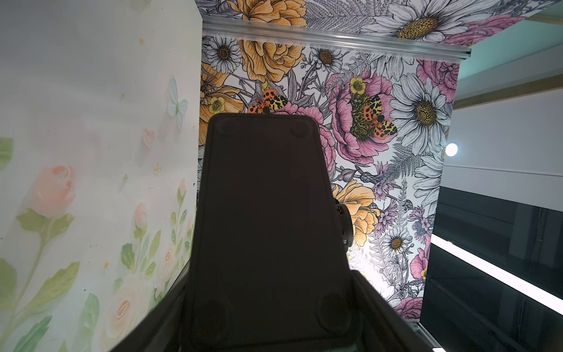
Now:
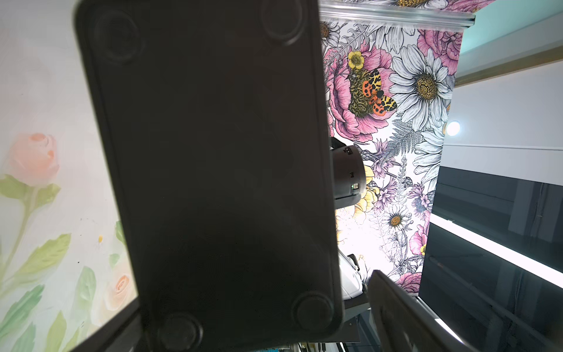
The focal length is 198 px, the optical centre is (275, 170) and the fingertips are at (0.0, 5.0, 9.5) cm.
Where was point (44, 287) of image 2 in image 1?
[51, 318]
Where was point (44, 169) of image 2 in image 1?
[61, 200]
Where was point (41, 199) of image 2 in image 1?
[56, 229]
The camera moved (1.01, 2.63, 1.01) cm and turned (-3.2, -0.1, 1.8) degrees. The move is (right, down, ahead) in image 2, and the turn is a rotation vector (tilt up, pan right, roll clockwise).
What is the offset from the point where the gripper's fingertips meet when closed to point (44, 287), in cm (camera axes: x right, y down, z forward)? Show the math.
In image 1: (51, 318)
Lens distortion: small
With the camera's turn undone = (51, 318) rotated by (3.2, 0.1, -1.8) degrees = (65, 308)
Shift in x = 65 - 44 = 21 px
Pixels from centre = 65 - 275 = -210 px
Depth = (focal length * move right - pixels from centre * move ahead) / shift = (198 * 1.01 - (-210) * 1.01) / 21 = (199.98 - (-212.1)) / 21 = 412.08 / 21 = 19.6 cm
Right of the camera: about -23.0 cm
Down from the camera: about 11.0 cm
Offset = (right, down, depth) - fingertips = (-23.0, 11.0, 19.6) - (0.0, 5.0, 9.5) = (-23.0, 6.0, 10.1) cm
Between the fingers? no
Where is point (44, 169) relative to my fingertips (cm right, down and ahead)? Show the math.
In image 1: (61, 200)
Lens distortion: small
With the camera's turn undone = (61, 200) rotated by (3.2, 0.1, -1.8) degrees = (64, 195)
Shift in y = 195 - 169 = 26 px
Pixels from centre = 195 - 170 = 25 px
Depth = (focal length * move down - pixels from centre * move ahead) / shift = (198 * 2.63 - 25 * 1.01) / 26 = (520.74 - 25.25) / 26 = 495.49 / 26 = 19.1 cm
Right of the camera: about -22.4 cm
Down from the camera: about 0.0 cm
Offset = (right, down, depth) - fingertips = (-22.4, 0.0, 19.1) - (0.0, 5.0, 9.5) = (-22.4, -5.0, 9.6) cm
Between the fingers? no
